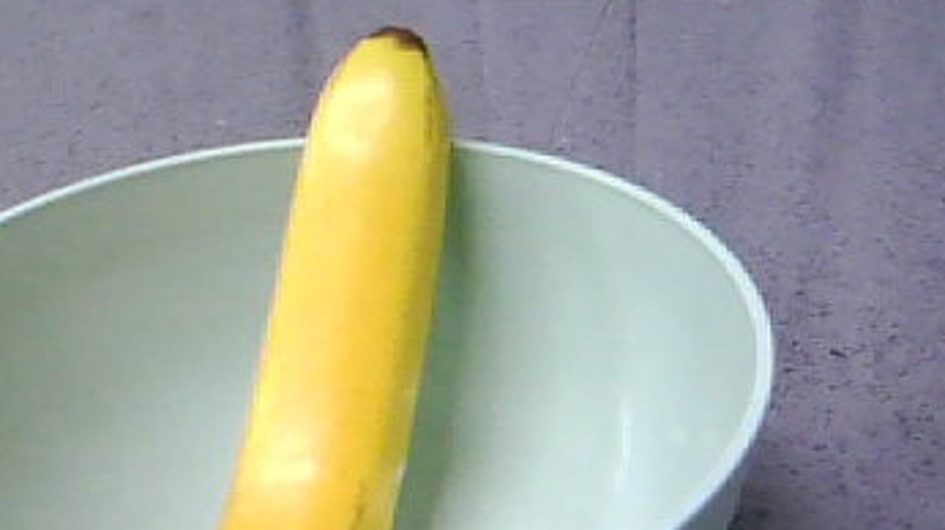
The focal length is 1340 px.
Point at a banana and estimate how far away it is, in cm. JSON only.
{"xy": [337, 378], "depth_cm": 31.5}
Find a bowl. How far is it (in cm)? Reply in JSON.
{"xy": [45, 435], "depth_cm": 33.6}
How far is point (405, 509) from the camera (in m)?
0.362
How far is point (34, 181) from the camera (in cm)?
57.6
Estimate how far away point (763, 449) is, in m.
0.400
